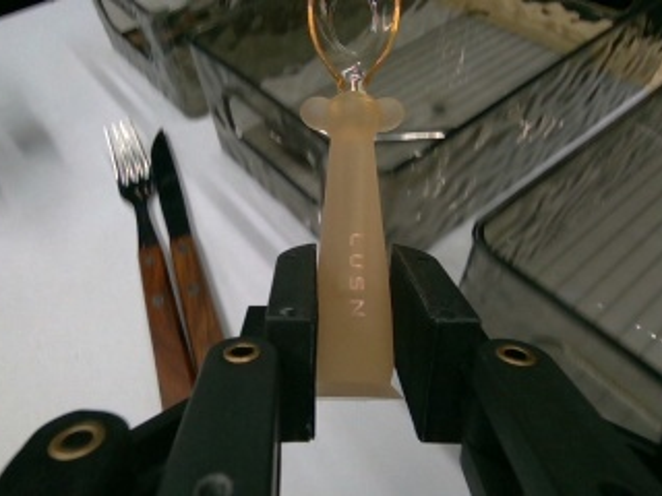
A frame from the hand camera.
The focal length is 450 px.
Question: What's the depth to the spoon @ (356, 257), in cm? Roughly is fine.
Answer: Its depth is about 10 cm.

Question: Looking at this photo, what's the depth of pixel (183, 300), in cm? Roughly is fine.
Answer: The camera is 21 cm from pixel (183, 300).

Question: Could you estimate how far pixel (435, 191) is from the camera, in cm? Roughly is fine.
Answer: 20 cm.

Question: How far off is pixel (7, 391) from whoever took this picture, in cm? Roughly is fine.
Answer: 20 cm.

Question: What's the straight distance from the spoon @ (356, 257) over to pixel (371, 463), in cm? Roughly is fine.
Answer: It's about 11 cm.

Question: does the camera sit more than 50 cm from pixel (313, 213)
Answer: nope

